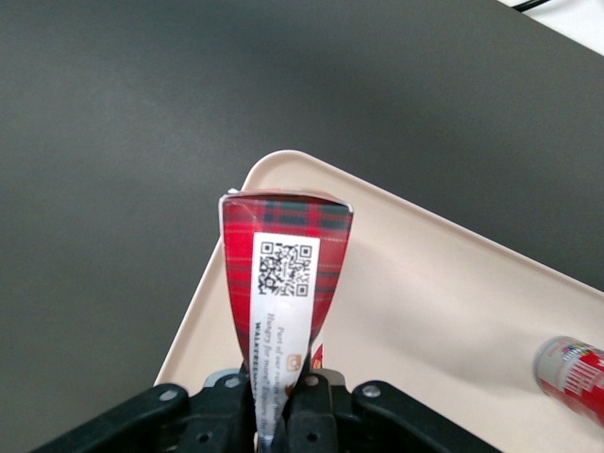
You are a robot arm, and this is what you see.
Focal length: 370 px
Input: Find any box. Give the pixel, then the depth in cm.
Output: (286, 280), 10.3 centimeters
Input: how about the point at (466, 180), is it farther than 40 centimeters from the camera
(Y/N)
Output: N
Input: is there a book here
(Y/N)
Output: N
